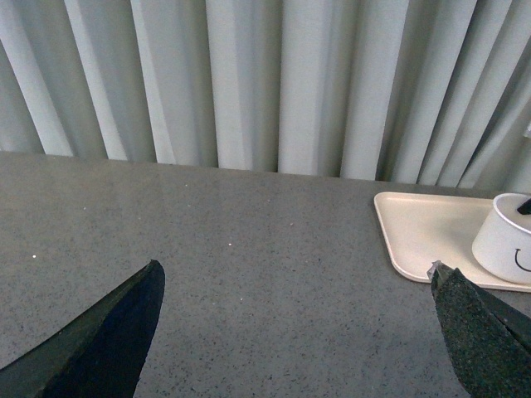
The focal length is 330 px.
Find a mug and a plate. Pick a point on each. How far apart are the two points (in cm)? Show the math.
Mug: at (507, 240), depth ≈ 40.4 cm
Plate: at (423, 228), depth ≈ 53.3 cm
Offset in the image plane ≈ 4.3 cm
Depth offset = 53.3 - 40.4 = 12.9 cm
Total distance = √(offset in the image plane² + depth offset²) = √(4.3² + 12.9²) = 13.6 cm
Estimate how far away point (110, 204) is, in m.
0.589
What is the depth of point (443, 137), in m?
0.604
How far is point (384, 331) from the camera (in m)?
0.361
